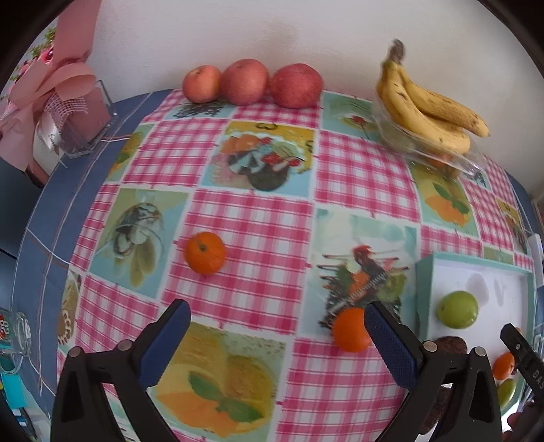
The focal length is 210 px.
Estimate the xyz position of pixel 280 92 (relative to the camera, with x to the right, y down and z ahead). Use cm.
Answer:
(0.7, -20.3, 23.7)

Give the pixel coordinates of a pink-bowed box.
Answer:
[82, 122]

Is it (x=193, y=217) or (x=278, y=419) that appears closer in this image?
(x=278, y=419)

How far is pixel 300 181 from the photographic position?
0.682 feet

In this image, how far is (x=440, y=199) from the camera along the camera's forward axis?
203 millimetres

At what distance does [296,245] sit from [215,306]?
0.089 m

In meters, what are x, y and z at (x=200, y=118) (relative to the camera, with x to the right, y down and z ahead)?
(-0.109, -0.176, 0.253)

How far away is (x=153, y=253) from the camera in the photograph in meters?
0.183

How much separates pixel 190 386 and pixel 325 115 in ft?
1.208

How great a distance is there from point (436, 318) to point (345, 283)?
4.35 inches

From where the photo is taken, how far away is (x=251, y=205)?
0.653 feet

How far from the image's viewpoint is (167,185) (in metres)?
0.210

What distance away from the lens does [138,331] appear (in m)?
0.153

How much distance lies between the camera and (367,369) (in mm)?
144

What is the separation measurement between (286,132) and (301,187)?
91 mm

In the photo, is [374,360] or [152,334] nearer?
[152,334]

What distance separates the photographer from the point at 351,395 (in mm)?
135

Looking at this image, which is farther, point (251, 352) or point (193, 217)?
point (193, 217)

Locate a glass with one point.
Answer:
(13, 332)
